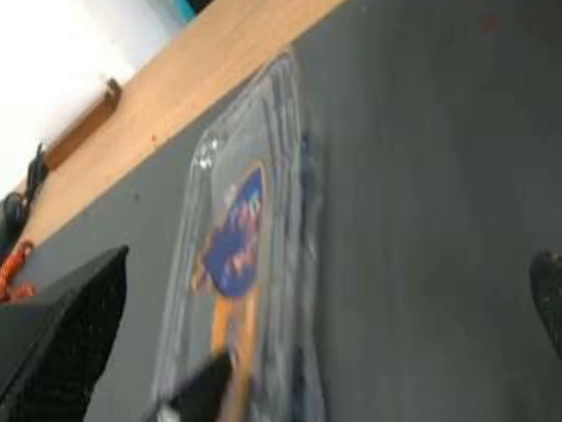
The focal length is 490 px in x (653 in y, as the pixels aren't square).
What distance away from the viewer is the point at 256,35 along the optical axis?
19.92 inches

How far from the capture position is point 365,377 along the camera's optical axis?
8.67 inches

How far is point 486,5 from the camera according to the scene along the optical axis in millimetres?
299

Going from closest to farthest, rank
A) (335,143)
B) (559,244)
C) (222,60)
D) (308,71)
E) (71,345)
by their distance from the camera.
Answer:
(71,345)
(559,244)
(335,143)
(308,71)
(222,60)

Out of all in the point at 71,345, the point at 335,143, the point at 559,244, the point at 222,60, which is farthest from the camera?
the point at 222,60

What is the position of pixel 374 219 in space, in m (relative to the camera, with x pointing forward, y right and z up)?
(0.268, 0.051, -0.004)

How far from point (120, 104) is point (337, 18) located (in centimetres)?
41.2

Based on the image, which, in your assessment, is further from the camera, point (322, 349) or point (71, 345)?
point (322, 349)

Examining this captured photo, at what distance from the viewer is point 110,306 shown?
109mm

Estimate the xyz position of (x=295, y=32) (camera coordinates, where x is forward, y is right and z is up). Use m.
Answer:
(0.451, 0.012, 0.123)

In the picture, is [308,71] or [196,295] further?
[308,71]

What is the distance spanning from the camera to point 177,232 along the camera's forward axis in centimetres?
40.2

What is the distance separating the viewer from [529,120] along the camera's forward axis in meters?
0.23

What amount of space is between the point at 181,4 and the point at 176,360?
2.312ft

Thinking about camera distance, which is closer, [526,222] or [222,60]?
[526,222]

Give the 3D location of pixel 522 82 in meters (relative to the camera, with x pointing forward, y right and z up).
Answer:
(0.249, 0.124, 0.049)

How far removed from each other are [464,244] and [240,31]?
0.38 metres

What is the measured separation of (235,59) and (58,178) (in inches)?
14.64

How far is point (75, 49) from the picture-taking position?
673 millimetres

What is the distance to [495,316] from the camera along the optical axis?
7.70 inches

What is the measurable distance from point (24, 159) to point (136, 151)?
0.39 meters

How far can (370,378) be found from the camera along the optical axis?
0.719 ft

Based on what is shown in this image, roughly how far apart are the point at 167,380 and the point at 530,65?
0.837 ft
